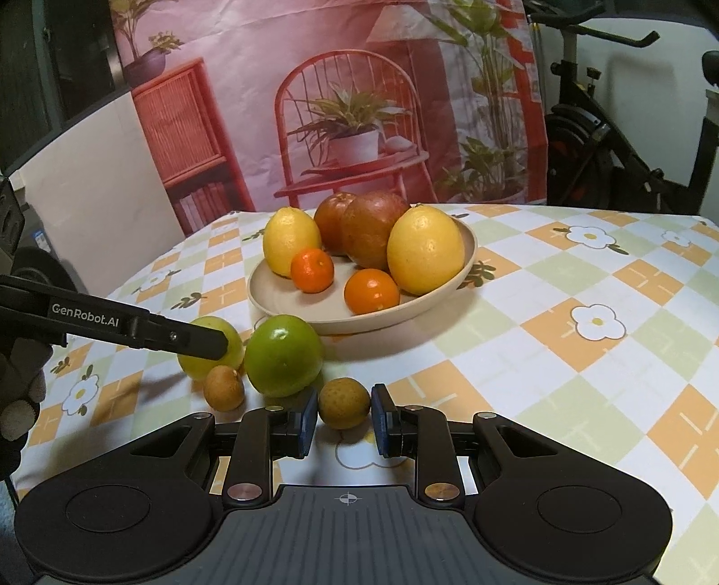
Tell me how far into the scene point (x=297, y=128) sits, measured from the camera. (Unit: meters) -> 0.788
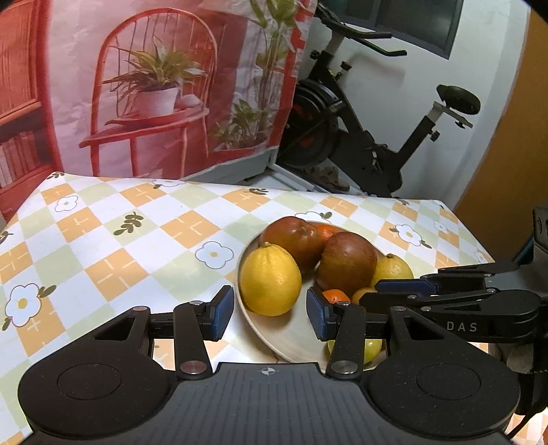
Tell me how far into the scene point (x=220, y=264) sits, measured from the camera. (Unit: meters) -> 0.283
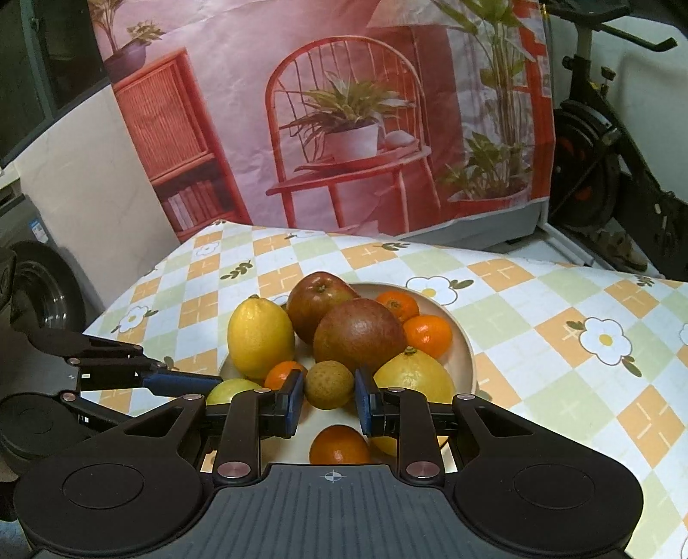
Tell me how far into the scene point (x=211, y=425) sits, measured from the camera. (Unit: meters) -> 0.089
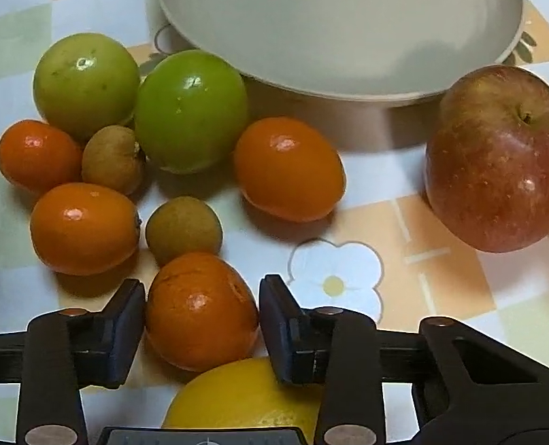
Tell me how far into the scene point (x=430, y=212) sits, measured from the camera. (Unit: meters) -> 0.206
